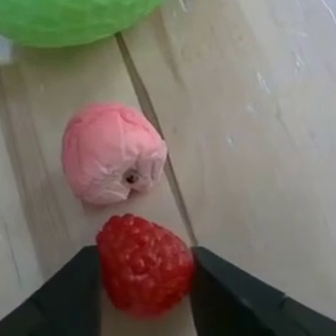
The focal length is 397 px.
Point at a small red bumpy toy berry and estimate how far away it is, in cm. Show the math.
Location: (143, 265)
Edges: (140, 217), (154, 317)
Size in pixels = √((154 − 140)² + (317 − 217)²) = 101 px
True size ≈ 2.5 cm
Depth = focal length × true size ÷ size in pixels = 397 × 2.5 ÷ 101 = 9.8 cm
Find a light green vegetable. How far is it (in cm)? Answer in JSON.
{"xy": [64, 5], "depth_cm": 10.0}
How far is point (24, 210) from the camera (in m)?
0.118
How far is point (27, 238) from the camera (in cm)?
11.6
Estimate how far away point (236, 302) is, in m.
0.074
